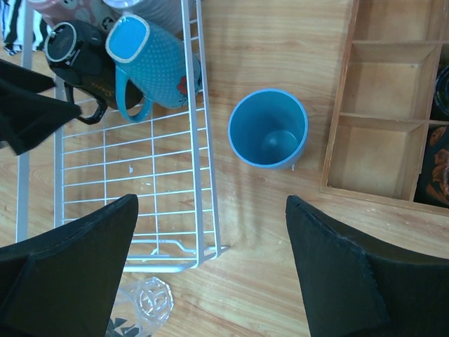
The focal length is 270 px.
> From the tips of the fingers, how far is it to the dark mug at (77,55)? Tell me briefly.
My estimate: 25.4 cm.
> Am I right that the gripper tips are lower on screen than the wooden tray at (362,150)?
Yes.
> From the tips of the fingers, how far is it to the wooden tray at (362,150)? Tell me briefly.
My estimate: 25.3 cm.
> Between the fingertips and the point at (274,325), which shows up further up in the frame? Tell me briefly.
In the frame, the fingertips appear further up.
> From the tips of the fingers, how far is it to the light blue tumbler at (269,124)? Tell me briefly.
My estimate: 22.0 cm.
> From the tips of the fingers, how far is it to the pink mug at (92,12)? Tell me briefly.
My estimate: 33.2 cm.
